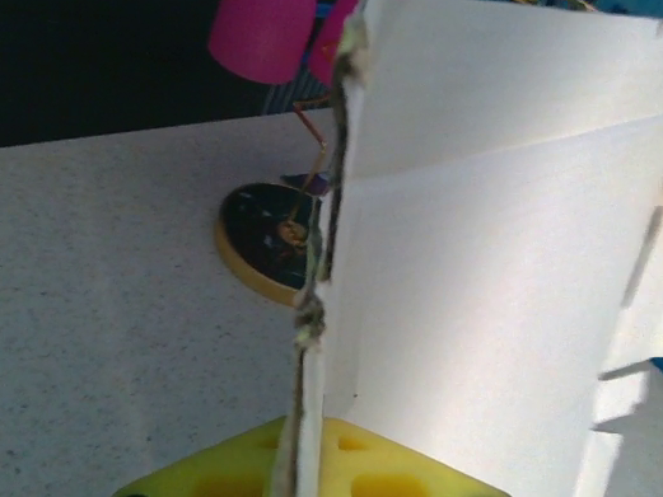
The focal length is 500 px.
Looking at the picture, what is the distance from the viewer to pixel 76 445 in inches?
11.59

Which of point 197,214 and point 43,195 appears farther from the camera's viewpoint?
point 197,214

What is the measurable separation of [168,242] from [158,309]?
78 millimetres

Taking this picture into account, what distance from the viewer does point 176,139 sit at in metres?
0.557

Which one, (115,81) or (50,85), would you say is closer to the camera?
(50,85)

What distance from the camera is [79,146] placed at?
0.479 meters

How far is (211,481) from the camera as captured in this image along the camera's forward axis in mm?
68

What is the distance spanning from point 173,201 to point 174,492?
452 mm

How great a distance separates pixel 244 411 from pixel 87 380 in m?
0.113

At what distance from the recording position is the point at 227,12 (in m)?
0.402

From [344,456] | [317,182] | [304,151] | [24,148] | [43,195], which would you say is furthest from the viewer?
[304,151]

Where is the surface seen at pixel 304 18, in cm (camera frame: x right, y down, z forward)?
(-2.3, -19.0, 41.3)

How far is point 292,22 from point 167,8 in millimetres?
142

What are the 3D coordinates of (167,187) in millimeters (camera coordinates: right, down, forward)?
(-166, -62, 495)

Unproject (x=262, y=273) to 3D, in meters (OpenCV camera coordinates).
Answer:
(-0.062, 0.023, 0.442)

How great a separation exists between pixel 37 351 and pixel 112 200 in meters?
0.172

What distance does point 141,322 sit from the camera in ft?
1.231

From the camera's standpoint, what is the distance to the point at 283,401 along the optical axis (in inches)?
15.10

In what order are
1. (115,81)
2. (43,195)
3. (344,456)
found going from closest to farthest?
(344,456) → (43,195) → (115,81)

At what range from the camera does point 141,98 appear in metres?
0.516

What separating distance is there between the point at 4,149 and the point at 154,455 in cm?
31.5

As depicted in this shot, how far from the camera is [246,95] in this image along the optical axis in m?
0.633

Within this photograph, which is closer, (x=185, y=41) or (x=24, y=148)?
(x=24, y=148)
